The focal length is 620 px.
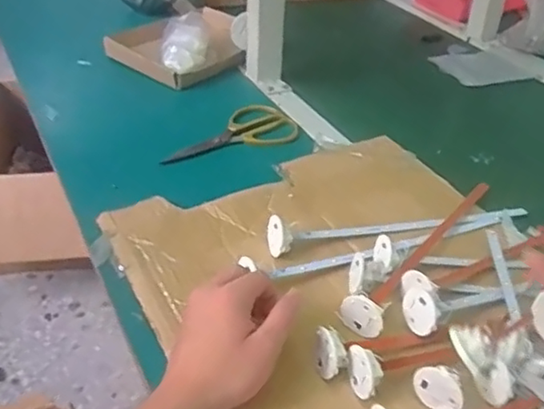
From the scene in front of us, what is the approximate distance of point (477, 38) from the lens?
109.8cm

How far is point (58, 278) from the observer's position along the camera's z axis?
176.1 centimetres

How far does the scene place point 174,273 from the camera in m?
0.583

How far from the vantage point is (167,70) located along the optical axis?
2.927ft

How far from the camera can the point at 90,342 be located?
5.169ft

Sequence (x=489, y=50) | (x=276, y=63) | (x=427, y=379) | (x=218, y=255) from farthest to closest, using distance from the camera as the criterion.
(x=489, y=50)
(x=276, y=63)
(x=218, y=255)
(x=427, y=379)

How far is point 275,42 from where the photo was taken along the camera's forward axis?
2.927 ft

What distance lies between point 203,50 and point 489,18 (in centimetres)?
52.1

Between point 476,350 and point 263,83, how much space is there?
622 mm

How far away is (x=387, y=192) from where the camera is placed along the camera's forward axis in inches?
27.83

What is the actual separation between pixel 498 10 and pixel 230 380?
0.891 metres

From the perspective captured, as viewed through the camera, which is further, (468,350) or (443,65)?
(443,65)

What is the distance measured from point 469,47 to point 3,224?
1.176 meters

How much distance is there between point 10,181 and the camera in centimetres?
157.4

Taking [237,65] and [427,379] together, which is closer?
[427,379]

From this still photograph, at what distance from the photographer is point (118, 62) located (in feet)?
3.164

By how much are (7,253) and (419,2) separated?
1150mm

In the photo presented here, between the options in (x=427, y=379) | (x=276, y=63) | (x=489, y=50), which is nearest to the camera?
(x=427, y=379)

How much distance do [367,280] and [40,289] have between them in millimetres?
1374

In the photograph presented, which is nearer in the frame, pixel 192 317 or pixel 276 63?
pixel 192 317

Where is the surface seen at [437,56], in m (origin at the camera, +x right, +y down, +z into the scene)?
(0.279, -0.251, 1.021)

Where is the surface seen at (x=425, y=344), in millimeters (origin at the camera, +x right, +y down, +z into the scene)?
(127, 114, 510)

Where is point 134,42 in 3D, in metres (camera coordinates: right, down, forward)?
(-0.224, -0.265, 1.011)
